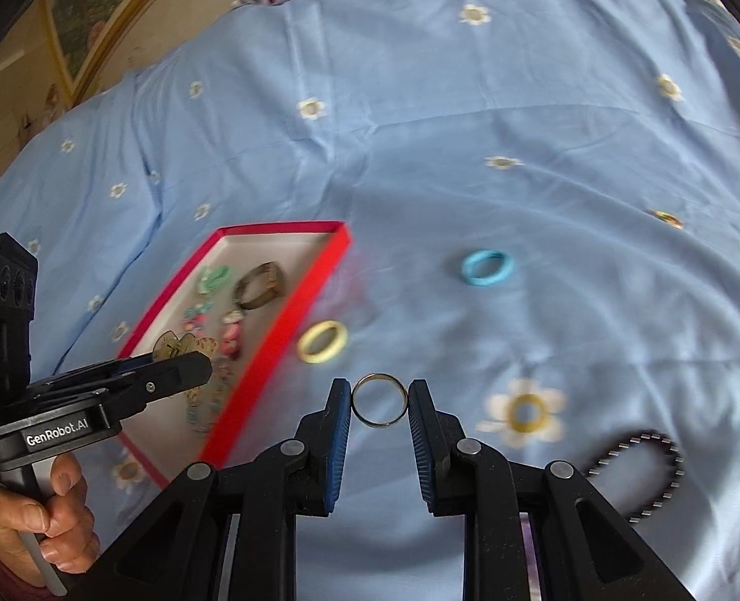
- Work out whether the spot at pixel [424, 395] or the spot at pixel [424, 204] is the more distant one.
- the spot at pixel [424, 204]
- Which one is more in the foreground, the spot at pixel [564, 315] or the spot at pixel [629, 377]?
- the spot at pixel [629, 377]
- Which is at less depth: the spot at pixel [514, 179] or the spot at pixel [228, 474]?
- the spot at pixel [228, 474]
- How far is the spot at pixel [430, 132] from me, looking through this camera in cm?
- 40.7 cm
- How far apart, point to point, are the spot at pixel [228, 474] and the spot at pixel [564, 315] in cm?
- 20.6 cm
